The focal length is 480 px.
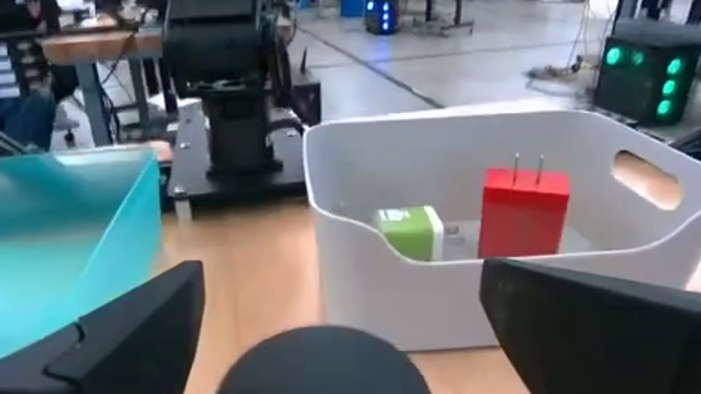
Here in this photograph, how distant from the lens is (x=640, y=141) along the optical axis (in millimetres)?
294

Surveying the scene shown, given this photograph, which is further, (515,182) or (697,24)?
(697,24)

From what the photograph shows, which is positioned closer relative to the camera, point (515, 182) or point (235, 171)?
point (515, 182)

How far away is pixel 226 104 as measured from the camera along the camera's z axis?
374 mm

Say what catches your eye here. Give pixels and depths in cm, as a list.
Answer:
- white bin (424, 299): 23.0 cm

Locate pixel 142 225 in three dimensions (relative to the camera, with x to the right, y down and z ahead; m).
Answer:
(-0.128, 0.017, 0.285)

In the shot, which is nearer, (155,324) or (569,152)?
(155,324)

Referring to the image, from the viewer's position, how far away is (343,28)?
208.34 inches

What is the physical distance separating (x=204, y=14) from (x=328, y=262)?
0.210m

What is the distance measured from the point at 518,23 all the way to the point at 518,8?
45.8cm

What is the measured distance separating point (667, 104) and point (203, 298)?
343.0cm

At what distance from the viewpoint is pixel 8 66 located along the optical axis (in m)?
1.444

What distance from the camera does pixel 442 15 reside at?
17.908 feet

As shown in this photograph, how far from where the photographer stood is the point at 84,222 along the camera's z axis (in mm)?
361

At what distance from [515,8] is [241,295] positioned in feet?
19.075

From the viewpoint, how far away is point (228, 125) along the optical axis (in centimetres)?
38.2

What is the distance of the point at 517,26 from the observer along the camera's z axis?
5.022m

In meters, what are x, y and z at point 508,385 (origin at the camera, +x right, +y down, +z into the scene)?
(0.073, 0.088, 0.231)
